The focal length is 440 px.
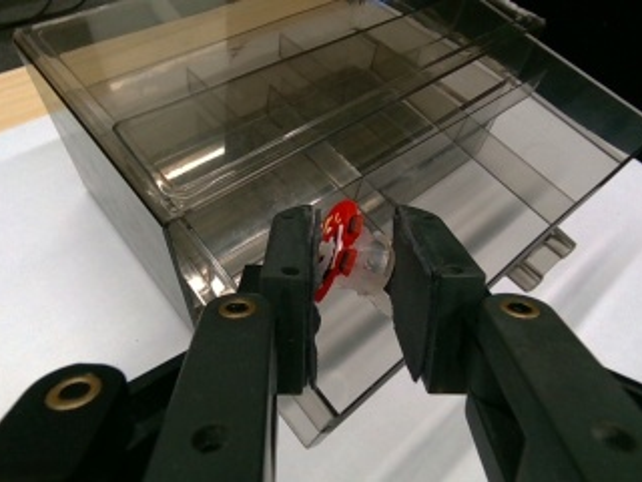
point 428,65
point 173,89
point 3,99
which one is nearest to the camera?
point 428,65

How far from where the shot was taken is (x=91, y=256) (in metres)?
0.241

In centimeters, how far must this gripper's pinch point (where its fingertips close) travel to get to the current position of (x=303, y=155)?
7.8

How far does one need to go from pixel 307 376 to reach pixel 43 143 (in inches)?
11.13

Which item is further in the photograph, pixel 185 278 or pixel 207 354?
pixel 185 278

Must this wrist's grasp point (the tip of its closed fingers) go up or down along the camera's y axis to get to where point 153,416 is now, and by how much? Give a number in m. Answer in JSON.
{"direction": "down", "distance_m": 0.019}

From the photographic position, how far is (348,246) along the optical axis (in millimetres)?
95

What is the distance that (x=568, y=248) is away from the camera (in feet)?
0.570

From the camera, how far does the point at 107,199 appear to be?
0.214 m

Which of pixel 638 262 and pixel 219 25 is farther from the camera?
pixel 638 262

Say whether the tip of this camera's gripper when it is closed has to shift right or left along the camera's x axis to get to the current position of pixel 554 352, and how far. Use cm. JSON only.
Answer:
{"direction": "right", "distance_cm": 2.4}

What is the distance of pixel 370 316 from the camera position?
0.781 feet

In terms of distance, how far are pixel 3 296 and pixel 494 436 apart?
245mm

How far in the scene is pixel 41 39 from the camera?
186 millimetres

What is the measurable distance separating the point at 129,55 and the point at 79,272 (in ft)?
0.382

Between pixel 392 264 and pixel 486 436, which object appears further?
pixel 392 264

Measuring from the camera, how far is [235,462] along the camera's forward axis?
0.048 metres

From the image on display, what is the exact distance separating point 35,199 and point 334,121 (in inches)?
7.79

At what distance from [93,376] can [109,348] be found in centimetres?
17.0

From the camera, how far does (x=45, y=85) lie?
0.582ft

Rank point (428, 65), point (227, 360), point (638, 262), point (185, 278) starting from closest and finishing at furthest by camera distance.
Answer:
point (227, 360) → point (185, 278) → point (428, 65) → point (638, 262)

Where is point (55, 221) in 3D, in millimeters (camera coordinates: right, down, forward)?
(-154, -11, 251)

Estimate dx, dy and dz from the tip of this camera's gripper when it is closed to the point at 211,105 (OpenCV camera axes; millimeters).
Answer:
(-56, -65, 70)

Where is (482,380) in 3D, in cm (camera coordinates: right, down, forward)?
(2.8, 2.4, 7.5)

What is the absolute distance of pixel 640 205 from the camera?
1.013ft

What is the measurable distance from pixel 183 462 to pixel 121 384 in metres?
0.020

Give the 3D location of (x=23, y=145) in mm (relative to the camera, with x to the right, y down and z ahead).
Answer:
(-194, -62, 283)
